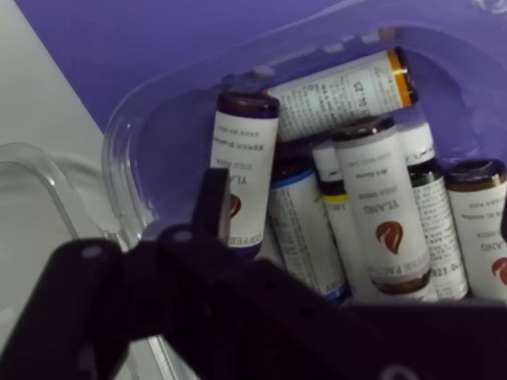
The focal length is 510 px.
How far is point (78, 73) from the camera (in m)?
0.24
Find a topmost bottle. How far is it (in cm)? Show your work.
Position in the image: (386, 205)
Opposite edges: (354, 221), (416, 205)
Size in the image = sqrt((416 - 354)^2 + (221 - 205)^2) = 64 px
Physical size: about 2.3 cm
Distance from the camera = focal length * physical size / size in the image = 510 * 2.3 / 64 = 18.3 cm
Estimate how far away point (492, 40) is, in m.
0.15
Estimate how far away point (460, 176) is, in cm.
20.3
